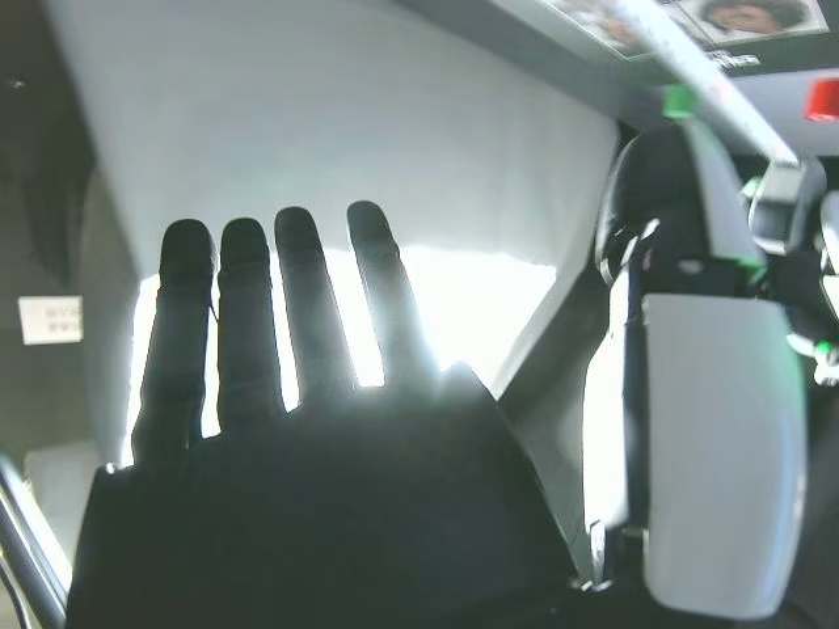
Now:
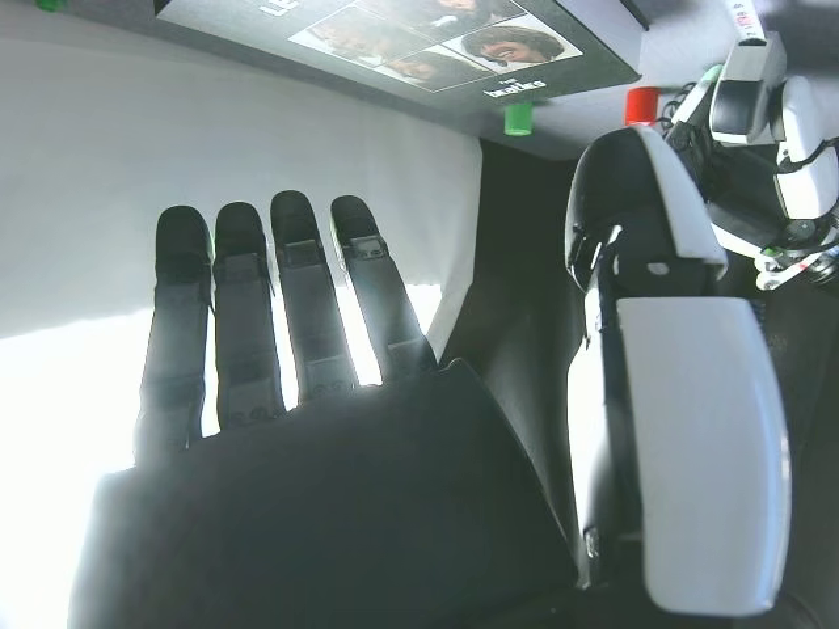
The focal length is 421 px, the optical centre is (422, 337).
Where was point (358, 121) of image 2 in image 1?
[511, 93]
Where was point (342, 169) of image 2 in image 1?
[490, 141]
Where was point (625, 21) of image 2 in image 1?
out of view
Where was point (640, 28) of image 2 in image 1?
out of view
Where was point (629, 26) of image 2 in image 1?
out of view
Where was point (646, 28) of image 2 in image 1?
out of view
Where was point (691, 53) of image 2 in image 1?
out of view
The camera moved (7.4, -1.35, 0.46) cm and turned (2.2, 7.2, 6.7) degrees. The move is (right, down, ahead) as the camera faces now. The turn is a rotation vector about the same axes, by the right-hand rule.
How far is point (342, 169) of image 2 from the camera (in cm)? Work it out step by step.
Match in image 1: (490, 141)
Lens distortion: small
Without the rotation = (490, 141) rotated by (-2.2, -7.2, -6.7) degrees = (414, 159)
Parallax in x = 414 - 342 = 72 px
Pixels from centre = 414 - 422 = -8 px
Depth = (focal length * move right - pixels from centre * move ahead) / parallax = (421 * 7.4 - (-8) * 0.46) / 72 = (3115.4 - (-3.68)) / 72 = 3119.08 / 72 = 43.3 cm
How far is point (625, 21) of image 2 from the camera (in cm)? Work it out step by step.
Match in image 1: out of view, so can't triangulate
Depth ~ 25.8 cm
